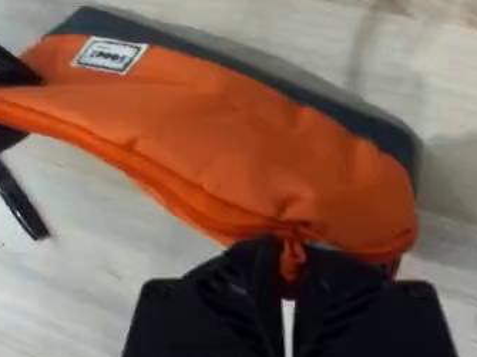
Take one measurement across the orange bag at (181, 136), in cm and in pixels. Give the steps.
Real size ≈ 19.3 cm
Edges: (44, 81), (416, 230)
Size in pixels = sqrt((416 - 44)^2 + (230 - 81)^2) = 401 px
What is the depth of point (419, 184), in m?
0.265
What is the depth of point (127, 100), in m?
0.229
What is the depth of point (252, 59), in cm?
27.4
